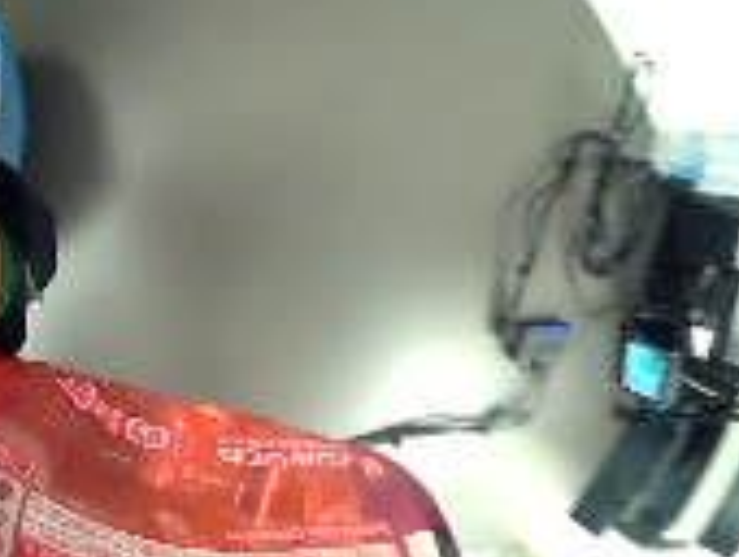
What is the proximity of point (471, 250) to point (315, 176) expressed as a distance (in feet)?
0.480

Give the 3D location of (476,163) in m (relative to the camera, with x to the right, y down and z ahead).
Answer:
(0.088, -0.097, 0.256)

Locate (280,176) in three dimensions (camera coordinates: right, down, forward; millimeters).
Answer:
(-58, -65, 204)

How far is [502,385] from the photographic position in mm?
325

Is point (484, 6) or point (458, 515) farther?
point (458, 515)

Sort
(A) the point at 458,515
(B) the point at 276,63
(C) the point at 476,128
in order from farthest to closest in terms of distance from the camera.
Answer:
(A) the point at 458,515 → (C) the point at 476,128 → (B) the point at 276,63

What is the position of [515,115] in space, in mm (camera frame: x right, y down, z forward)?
(130, -149, 259)

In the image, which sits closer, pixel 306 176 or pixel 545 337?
pixel 306 176

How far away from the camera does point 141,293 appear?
0.180 m

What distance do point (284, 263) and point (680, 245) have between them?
1.984 ft

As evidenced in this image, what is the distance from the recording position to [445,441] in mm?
310

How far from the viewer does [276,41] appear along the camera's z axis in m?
0.176

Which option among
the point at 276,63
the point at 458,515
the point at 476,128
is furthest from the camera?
the point at 458,515

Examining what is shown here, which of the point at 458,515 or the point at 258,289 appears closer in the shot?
the point at 258,289

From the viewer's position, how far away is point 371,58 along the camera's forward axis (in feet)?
0.663

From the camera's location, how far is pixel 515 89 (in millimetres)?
253

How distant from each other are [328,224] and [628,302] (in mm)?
468

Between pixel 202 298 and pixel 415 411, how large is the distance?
0.675ft

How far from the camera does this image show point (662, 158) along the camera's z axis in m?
0.367

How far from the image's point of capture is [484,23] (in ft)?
0.742

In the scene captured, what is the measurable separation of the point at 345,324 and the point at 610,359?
435 millimetres

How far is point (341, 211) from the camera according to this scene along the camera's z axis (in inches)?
8.91

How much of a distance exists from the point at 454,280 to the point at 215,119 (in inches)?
8.55
